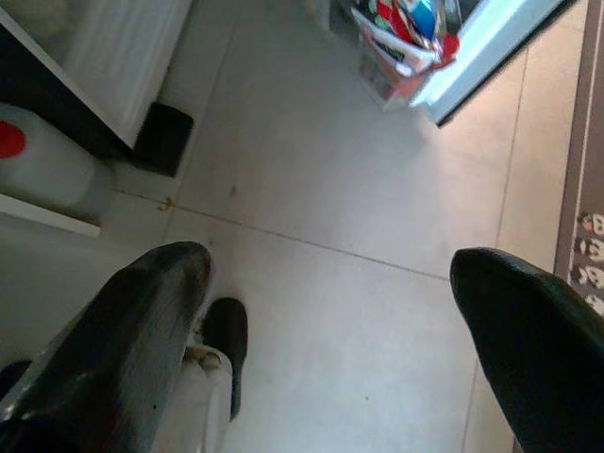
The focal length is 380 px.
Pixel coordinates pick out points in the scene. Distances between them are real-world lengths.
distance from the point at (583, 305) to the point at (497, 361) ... 1 in.
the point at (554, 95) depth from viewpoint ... 30 in.
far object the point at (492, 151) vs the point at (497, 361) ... The point at (492, 151).
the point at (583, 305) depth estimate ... 3 in.
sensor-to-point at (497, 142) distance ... 29 in.
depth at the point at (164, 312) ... 3 in.
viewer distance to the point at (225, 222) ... 27 in.
